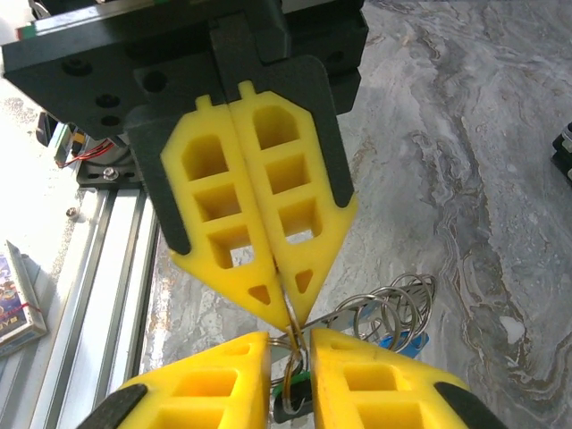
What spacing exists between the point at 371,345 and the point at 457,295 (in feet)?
0.813

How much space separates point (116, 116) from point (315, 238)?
0.074 meters

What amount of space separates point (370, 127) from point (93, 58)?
13.82 inches

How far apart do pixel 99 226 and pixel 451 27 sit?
55.6 cm

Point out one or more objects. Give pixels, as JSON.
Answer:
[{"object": "blue key", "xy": [407, 341]}, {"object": "green key", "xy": [295, 393]}]

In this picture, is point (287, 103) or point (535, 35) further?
point (535, 35)

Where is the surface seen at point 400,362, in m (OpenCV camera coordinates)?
(0.023, 0.030, 0.071)

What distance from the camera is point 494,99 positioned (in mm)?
433

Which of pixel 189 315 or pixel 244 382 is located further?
pixel 189 315

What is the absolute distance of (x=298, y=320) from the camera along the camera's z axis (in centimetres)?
9.3

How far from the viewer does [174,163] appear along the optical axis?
8.6cm

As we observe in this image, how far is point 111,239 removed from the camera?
0.314 meters

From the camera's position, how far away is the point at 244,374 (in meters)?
0.068

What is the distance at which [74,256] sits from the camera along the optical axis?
0.995 feet

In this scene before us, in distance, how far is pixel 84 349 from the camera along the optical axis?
0.263 metres

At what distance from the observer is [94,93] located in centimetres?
9.6

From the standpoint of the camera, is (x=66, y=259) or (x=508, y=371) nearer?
(x=508, y=371)

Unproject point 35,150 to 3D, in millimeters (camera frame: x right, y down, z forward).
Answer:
(-269, -69, 369)
